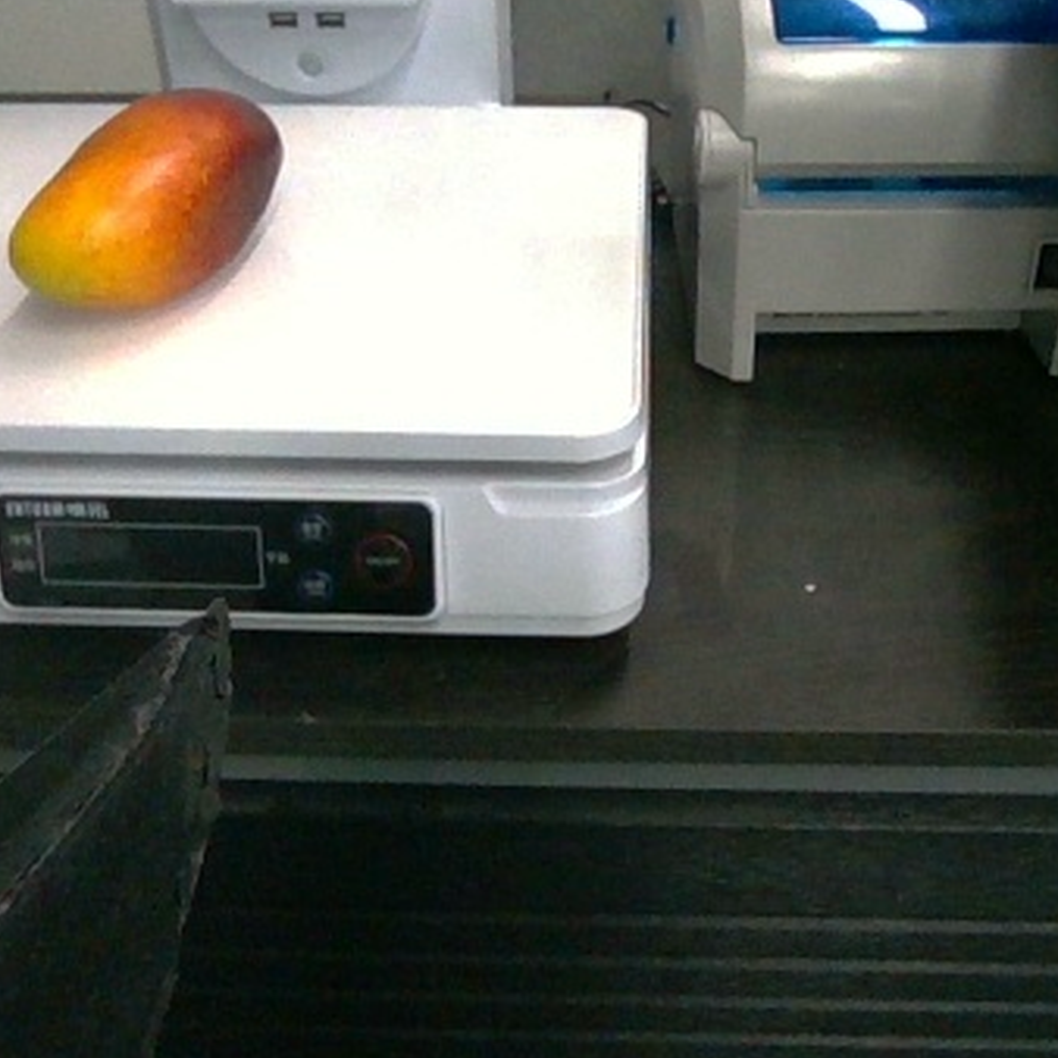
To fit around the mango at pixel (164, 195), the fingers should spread 6 cm.
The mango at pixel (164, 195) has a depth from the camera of 40 cm.
